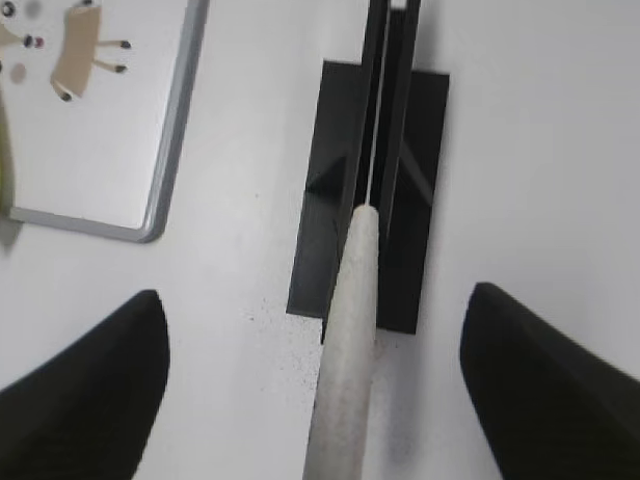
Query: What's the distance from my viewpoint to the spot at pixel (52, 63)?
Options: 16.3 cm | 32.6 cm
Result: 32.6 cm
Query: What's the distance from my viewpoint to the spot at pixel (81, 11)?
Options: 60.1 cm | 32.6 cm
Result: 32.6 cm
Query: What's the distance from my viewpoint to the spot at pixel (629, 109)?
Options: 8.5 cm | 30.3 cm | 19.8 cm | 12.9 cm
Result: 30.3 cm
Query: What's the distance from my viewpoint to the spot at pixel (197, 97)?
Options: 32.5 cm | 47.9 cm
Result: 32.5 cm
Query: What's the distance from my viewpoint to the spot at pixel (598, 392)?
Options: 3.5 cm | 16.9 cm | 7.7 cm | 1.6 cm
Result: 7.7 cm
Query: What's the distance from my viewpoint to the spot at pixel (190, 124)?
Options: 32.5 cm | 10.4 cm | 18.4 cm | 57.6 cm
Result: 32.5 cm
